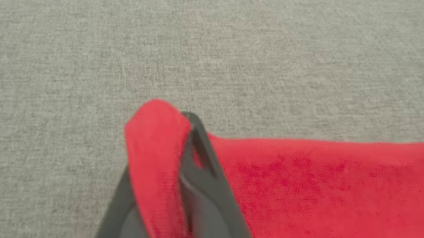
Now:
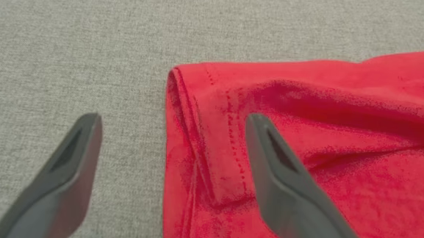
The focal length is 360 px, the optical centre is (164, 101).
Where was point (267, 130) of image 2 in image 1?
moved
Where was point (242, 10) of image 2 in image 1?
out of view
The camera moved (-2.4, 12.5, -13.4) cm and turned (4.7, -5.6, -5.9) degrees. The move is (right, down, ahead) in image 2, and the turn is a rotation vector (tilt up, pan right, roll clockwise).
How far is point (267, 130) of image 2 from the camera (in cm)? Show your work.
Match in image 1: it moved, so can't triangulate
Depth by eye ≈ 9.5 cm
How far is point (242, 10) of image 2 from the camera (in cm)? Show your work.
Match in image 1: out of view, so can't triangulate
Depth by eye ≈ 24.3 cm
